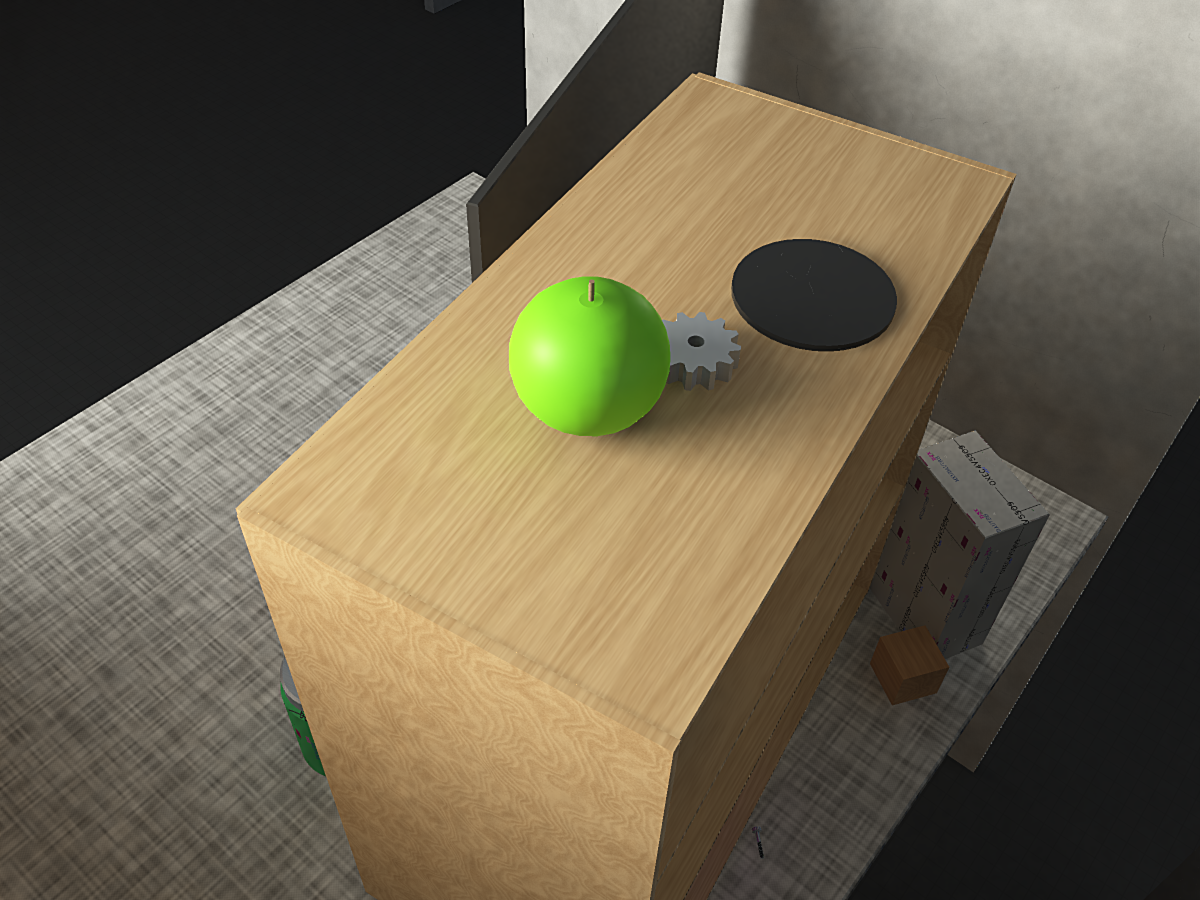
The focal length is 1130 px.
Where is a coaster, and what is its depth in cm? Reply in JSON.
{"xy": [813, 295], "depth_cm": 59.5}
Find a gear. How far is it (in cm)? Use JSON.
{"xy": [701, 351], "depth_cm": 55.1}
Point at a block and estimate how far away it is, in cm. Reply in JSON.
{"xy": [909, 665], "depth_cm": 90.8}
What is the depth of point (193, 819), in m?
0.850
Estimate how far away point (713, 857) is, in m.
0.835
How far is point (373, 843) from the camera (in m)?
0.721
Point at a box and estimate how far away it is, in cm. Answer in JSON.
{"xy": [956, 543], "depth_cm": 85.7}
